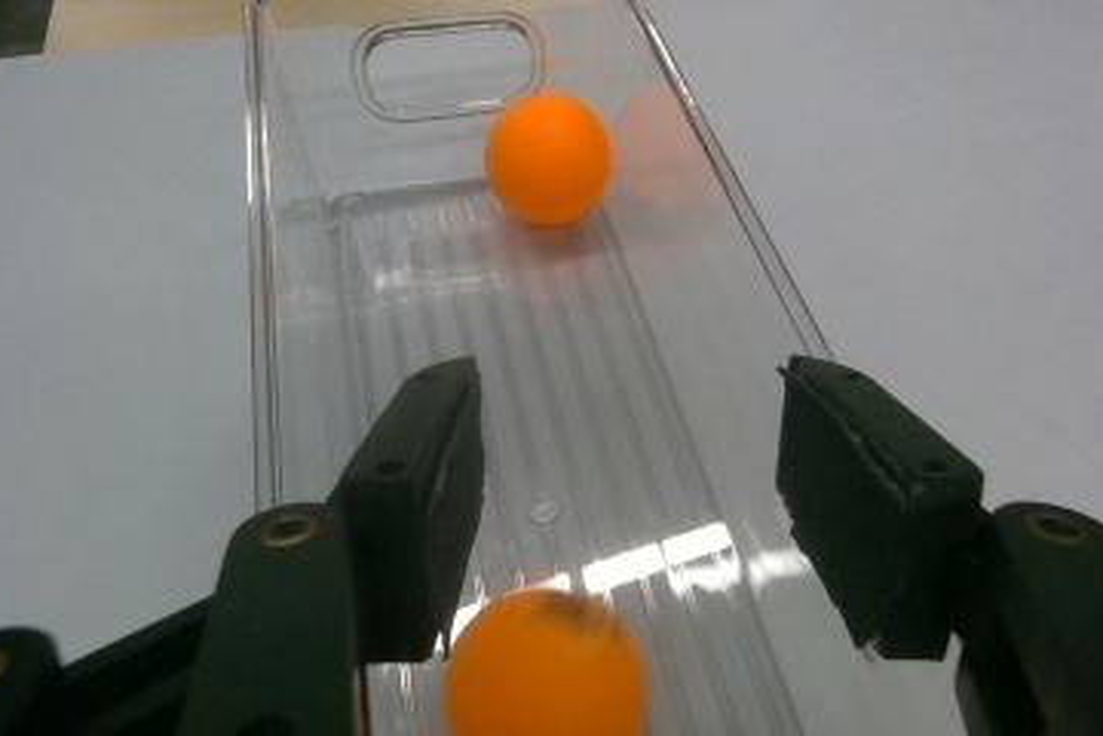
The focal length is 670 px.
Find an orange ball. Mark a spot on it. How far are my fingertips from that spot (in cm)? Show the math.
Where the fingertips would meet: at (627, 406), depth: about 11.2 cm
Orange ball: at (546, 142), depth: about 19.4 cm
Forward = object depth - fingertip depth = 19.4 - 11.2 = 8.2 cm
Right of the fingertips: about -1.6 cm
Down from the fingertips: about -7.2 cm
Distance = sqrt(forward^2 + right^2 + down^2) = sqrt(8.2^2 + (-1.6)^2 + (-7.2)^2) = 11.0 cm
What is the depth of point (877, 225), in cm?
23.4
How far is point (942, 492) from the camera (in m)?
0.06
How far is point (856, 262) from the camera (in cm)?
22.4
